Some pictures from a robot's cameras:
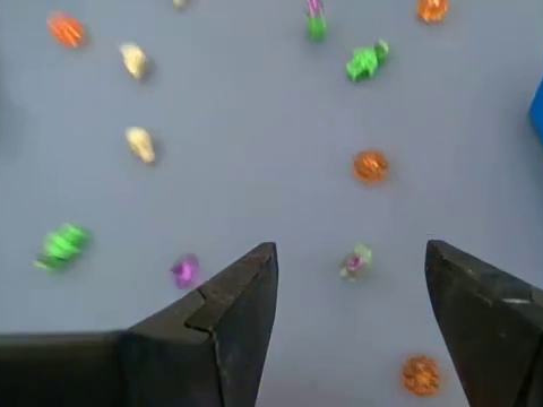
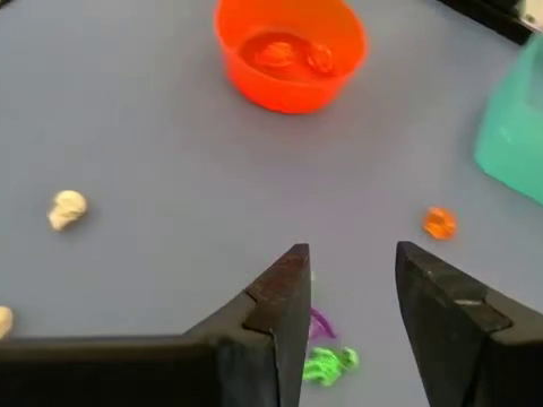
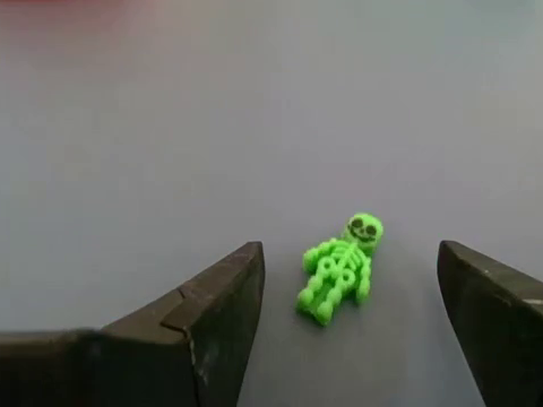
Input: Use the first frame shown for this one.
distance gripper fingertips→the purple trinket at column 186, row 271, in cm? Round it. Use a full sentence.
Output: The purple trinket at column 186, row 271 lies roughly 17 centimetres from the fingertips.
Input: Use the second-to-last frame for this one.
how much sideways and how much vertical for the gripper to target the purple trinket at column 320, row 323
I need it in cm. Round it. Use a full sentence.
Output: For the TCP to aim directly at the purple trinket at column 320, row 323, the required in-plane correction is 1 centimetre to the left and 10 centimetres down.
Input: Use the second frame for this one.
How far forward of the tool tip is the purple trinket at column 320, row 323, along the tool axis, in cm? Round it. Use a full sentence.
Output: Measured along the approach axis, the fingertips are short of the purple trinket at column 320, row 323 by 9 centimetres.
